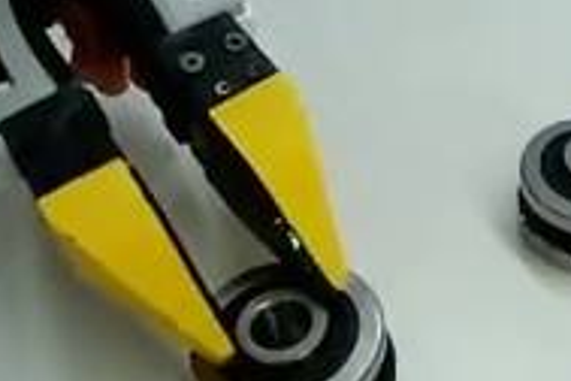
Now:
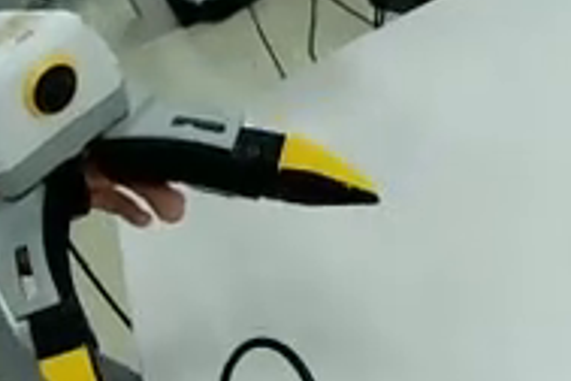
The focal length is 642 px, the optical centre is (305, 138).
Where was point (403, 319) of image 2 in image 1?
hidden
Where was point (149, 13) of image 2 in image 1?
out of view
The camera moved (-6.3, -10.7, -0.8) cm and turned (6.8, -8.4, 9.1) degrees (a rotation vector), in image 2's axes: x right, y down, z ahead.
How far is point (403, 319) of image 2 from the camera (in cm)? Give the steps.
Match in image 1: hidden, so can't triangulate
Estimated depth ~ 32.1 cm
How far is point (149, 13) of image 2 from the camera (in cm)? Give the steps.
Match in image 1: out of view, so can't triangulate
Estimated depth ~ 416.5 cm
